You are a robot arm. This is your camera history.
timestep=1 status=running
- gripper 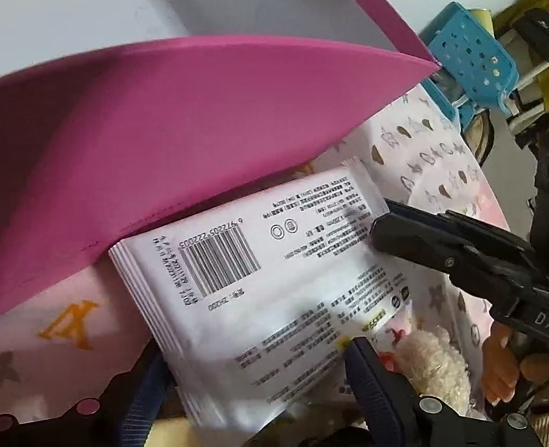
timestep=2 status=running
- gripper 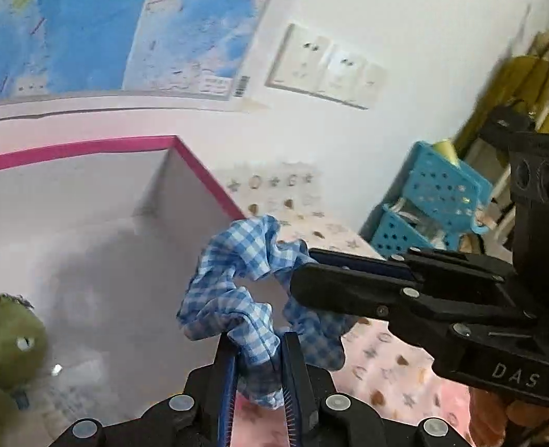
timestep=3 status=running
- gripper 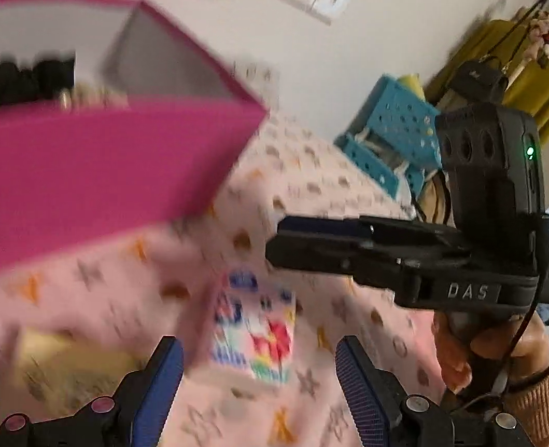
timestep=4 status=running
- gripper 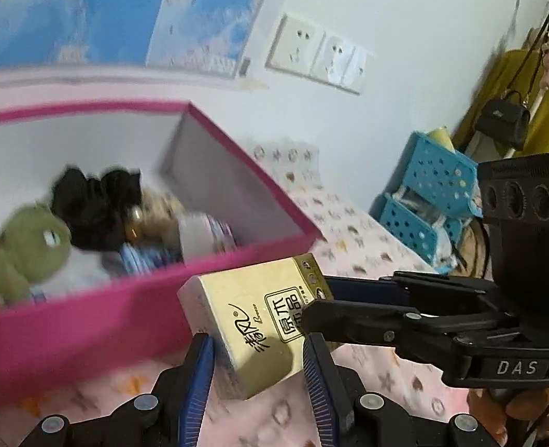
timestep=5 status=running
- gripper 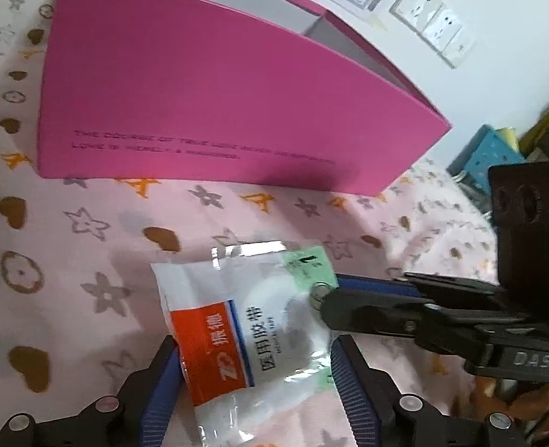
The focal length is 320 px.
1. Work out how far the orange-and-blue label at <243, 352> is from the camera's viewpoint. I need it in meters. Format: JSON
{"estimate_m": 0.116}
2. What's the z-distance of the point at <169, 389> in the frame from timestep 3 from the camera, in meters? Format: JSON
{"estimate_m": 0.089}
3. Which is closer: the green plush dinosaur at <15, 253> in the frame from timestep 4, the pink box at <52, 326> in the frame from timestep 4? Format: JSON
{"estimate": "pink box"}
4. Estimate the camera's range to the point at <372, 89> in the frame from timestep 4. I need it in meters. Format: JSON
{"estimate_m": 0.600}
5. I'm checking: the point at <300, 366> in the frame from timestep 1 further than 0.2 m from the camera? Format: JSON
{"estimate": false}
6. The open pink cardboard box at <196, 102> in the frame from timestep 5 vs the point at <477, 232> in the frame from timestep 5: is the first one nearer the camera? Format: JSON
{"estimate": true}
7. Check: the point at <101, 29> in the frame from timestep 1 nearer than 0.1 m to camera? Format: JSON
{"estimate": false}
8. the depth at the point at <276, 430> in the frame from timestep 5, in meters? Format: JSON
{"estimate_m": 0.115}
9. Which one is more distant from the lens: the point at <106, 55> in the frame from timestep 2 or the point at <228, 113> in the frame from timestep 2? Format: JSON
{"estimate": "point at <228, 113> in the frame from timestep 2"}
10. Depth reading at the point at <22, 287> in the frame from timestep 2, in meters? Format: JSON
{"estimate_m": 0.216}
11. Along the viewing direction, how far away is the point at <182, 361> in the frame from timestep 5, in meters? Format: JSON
{"estimate_m": 0.106}
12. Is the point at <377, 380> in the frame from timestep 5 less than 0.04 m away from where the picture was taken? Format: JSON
{"estimate": false}
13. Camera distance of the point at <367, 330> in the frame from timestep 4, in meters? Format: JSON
{"estimate_m": 0.126}
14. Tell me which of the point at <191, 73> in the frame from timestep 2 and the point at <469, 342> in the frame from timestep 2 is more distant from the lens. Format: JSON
{"estimate": "point at <191, 73> in the frame from timestep 2"}
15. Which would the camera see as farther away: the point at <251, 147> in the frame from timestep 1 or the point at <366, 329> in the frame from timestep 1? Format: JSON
{"estimate": "point at <366, 329> in the frame from timestep 1"}
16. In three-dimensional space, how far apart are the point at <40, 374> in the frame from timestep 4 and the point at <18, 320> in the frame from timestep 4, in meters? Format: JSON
{"estimate_m": 0.062}
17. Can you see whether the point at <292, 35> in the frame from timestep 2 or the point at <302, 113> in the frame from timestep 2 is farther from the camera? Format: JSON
{"estimate": "point at <302, 113> in the frame from timestep 2"}
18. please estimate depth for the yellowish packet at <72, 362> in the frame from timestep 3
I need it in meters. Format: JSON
{"estimate_m": 0.113}
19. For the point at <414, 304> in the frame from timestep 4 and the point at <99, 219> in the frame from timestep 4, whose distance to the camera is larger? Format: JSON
{"estimate": "point at <99, 219> in the frame from timestep 4"}
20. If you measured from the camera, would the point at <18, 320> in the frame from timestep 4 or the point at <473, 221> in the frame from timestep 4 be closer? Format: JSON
{"estimate": "point at <18, 320> in the frame from timestep 4"}
